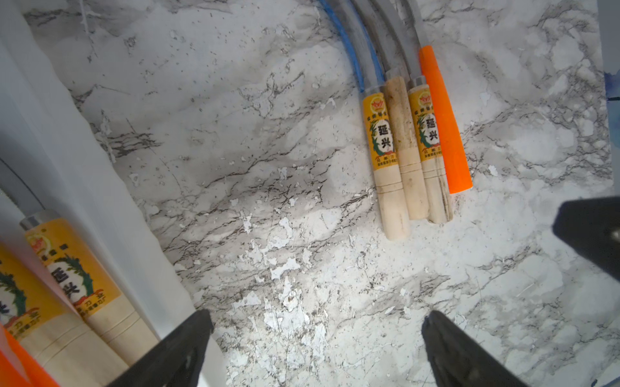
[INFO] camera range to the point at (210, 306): 0.186 metres
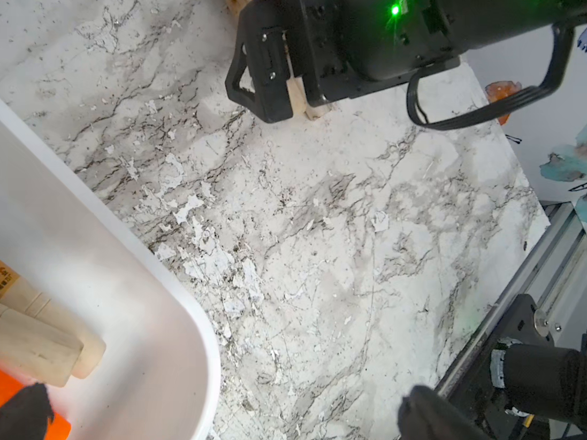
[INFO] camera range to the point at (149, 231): 0.251 metres
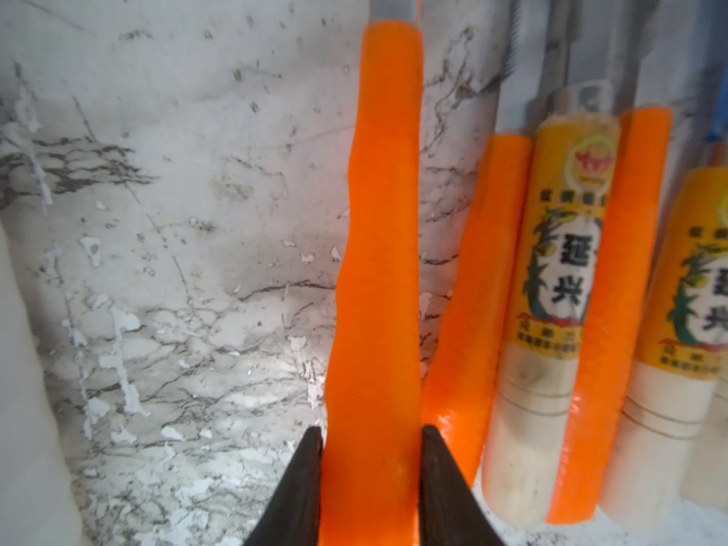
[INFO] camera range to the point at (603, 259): 0.099 metres
